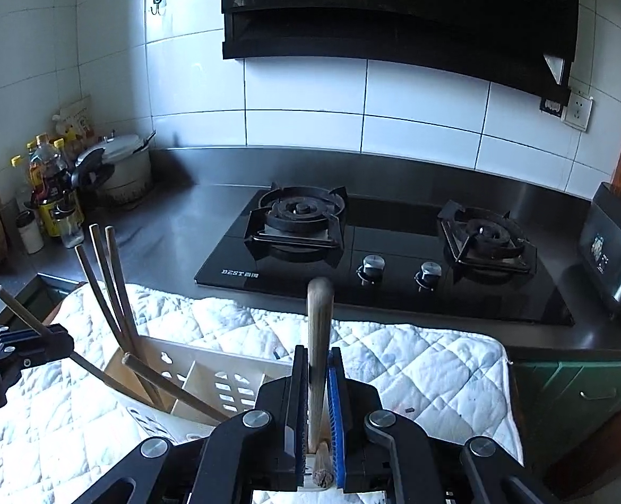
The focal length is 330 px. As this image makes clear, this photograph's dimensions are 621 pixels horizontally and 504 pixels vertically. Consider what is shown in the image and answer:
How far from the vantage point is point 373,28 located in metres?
0.629

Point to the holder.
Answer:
(219,381)

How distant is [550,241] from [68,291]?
1231 mm

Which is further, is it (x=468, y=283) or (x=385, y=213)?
(x=385, y=213)

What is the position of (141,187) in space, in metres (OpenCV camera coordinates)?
(-0.501, -0.199, 0.873)

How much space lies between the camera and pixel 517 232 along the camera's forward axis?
649mm

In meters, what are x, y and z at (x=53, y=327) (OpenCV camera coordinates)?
(-0.174, 0.047, 0.166)

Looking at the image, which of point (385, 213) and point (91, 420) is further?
point (385, 213)

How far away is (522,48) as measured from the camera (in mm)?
562

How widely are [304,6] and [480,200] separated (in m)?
0.690

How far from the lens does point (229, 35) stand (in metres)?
0.681

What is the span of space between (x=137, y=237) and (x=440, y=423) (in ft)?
2.369

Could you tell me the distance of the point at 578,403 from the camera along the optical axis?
0.498 meters

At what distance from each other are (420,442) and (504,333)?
518 millimetres

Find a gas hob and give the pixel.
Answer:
(384, 253)

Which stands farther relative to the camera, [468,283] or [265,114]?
[265,114]

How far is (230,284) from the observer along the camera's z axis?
565mm

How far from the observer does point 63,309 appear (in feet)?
1.517

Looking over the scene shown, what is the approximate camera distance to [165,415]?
19.5cm
